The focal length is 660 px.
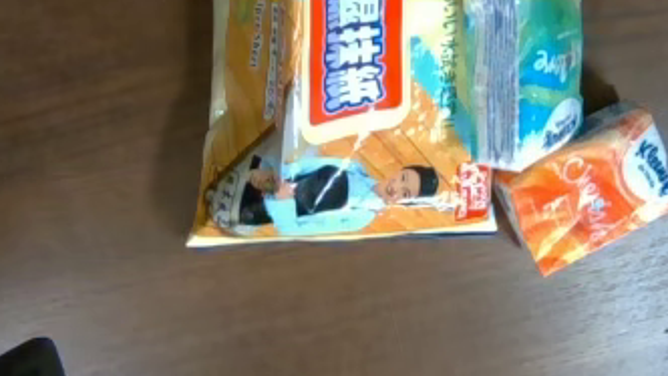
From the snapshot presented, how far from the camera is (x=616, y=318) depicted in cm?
34.1

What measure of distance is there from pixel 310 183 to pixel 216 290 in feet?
0.294

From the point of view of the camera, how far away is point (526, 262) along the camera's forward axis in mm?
323

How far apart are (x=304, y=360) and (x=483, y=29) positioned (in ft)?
0.609

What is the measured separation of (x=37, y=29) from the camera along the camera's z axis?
26.3cm

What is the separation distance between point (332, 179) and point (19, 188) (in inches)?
5.30

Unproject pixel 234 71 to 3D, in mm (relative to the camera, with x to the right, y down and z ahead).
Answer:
(-37, -45, 251)

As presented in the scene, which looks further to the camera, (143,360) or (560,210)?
(143,360)

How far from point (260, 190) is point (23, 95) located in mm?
106

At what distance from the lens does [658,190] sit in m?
0.280

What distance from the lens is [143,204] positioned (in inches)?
11.56

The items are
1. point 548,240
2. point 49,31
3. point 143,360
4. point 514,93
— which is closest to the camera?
point 514,93

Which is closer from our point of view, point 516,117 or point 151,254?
point 516,117

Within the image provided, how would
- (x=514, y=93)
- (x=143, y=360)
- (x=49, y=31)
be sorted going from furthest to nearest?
(x=143, y=360) → (x=49, y=31) → (x=514, y=93)

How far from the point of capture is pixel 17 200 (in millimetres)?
288

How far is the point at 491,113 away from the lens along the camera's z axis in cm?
24.9

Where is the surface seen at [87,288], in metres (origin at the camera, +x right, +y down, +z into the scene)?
(-0.109, 0.044, 0.306)

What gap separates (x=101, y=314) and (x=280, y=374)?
8.9 centimetres

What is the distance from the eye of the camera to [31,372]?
9.2 cm

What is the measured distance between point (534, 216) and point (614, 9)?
0.328 ft

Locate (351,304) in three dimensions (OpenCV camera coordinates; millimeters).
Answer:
(9, 56, 322)

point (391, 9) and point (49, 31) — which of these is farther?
point (49, 31)

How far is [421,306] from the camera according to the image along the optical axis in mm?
326
